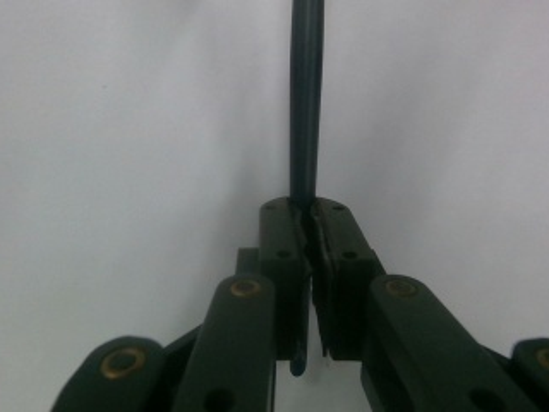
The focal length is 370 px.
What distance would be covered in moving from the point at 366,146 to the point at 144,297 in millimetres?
85

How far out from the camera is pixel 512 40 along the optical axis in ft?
0.425

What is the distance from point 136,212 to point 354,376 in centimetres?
8.6

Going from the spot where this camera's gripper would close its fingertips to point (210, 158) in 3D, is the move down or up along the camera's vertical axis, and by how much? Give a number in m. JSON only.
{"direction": "up", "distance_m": 0.021}

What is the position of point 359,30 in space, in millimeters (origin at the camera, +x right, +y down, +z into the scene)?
(28, -57, 121)

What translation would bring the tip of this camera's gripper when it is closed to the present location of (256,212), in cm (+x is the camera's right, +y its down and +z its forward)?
(-1.3, -0.5, 0.5)

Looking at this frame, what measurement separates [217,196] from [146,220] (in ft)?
0.074

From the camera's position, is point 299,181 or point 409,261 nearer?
point 299,181

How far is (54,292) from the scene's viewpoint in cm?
10.9

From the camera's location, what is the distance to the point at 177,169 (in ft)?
0.374

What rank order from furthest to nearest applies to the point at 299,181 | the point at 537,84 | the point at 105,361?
the point at 537,84
the point at 299,181
the point at 105,361

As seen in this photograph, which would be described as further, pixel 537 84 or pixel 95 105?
pixel 537 84

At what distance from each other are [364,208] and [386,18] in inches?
2.49

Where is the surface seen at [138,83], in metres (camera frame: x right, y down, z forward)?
(-0.042, -0.037, 0.112)

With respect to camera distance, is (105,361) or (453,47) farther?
(453,47)

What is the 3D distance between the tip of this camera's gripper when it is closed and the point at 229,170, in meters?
0.028

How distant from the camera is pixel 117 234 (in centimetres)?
11.2

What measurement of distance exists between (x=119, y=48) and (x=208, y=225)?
0.060 meters

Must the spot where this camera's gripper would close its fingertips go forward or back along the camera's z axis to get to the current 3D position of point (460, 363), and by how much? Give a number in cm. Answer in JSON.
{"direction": "back", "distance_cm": 6.2}

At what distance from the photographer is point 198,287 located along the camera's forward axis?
116 millimetres

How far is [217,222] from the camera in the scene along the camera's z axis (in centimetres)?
11.6

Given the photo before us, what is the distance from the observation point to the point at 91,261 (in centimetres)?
11.1

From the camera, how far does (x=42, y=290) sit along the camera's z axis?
0.356ft

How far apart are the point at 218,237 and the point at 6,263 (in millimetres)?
63

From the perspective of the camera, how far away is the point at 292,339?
2.91 inches

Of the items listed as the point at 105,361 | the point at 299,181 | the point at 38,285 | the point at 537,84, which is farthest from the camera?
the point at 537,84

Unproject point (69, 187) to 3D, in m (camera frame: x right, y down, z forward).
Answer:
(-0.061, -0.005, 0.109)
